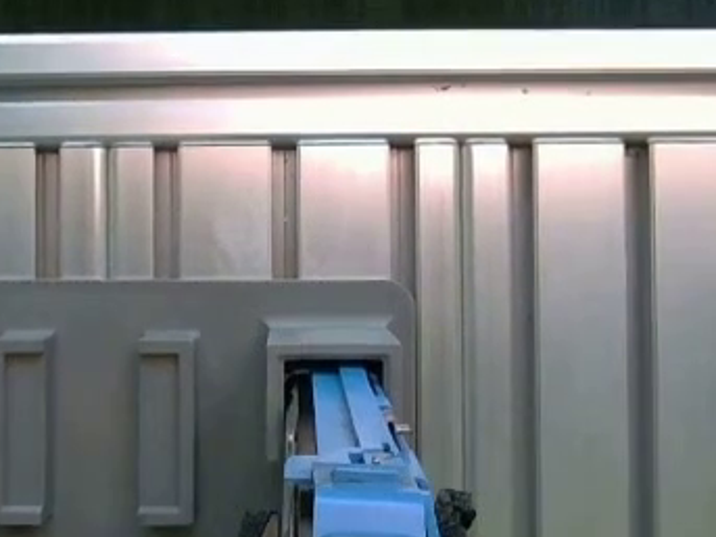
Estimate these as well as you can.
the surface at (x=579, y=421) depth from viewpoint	28.8 centimetres
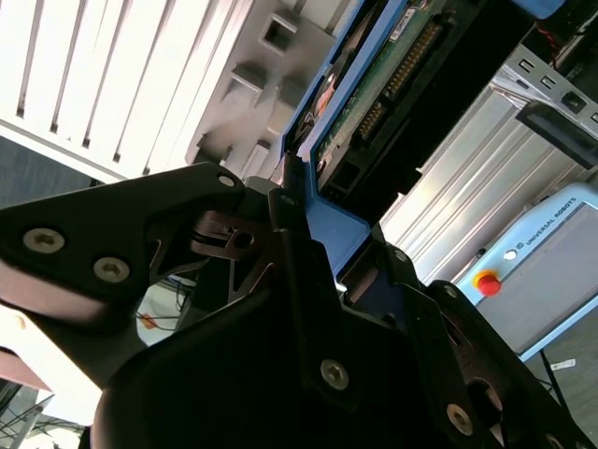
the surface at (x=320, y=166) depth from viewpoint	14.6 centimetres
